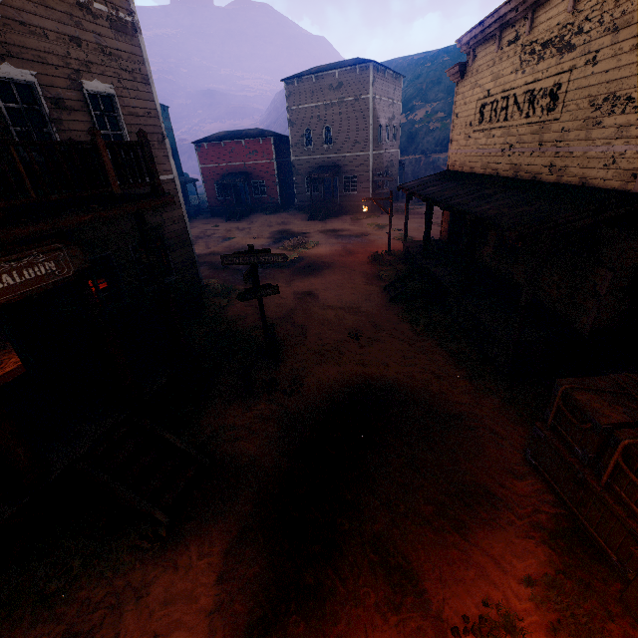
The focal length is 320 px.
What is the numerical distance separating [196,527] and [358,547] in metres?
2.68

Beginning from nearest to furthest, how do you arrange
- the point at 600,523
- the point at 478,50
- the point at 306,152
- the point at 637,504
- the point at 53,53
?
the point at 637,504, the point at 600,523, the point at 53,53, the point at 478,50, the point at 306,152

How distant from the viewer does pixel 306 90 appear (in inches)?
1070

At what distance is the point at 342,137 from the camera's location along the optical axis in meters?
27.4

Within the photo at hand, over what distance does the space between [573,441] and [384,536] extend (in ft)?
11.0

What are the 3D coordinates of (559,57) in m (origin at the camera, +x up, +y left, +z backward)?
(6.52, -6.00, -7.95)

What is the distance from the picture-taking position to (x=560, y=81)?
7.96 metres

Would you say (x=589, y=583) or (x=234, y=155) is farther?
(x=234, y=155)

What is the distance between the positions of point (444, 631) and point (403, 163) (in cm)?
3787

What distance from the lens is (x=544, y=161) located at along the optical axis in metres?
8.70

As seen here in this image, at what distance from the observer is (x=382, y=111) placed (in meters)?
27.4

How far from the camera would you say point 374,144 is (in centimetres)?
2705

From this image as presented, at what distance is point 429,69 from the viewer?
57938 millimetres

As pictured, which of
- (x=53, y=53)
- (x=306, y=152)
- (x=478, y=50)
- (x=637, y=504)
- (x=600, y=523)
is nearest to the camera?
(x=637, y=504)

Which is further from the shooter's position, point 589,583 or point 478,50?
point 478,50

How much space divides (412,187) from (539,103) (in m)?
5.44

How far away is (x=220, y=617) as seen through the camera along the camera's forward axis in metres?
4.25

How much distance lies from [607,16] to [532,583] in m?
10.6

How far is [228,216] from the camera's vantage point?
103ft

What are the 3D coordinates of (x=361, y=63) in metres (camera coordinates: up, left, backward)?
(19.41, -3.22, -24.22)

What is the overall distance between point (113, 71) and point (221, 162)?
25.5 meters

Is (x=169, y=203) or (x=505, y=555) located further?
(x=169, y=203)

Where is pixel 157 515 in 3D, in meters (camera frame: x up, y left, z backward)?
(-3.28, 2.70, -5.32)
